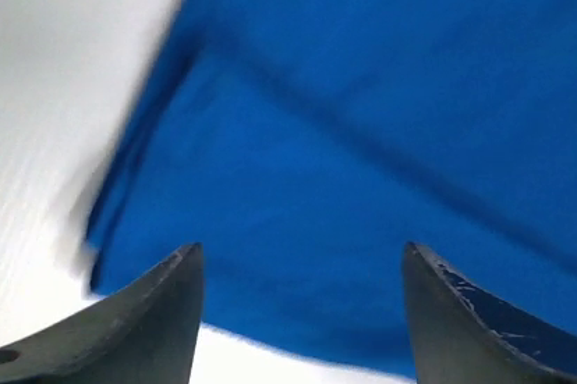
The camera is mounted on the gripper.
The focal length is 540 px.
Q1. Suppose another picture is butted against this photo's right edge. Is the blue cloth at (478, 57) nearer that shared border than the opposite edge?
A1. yes

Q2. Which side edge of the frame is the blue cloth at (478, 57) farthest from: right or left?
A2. left

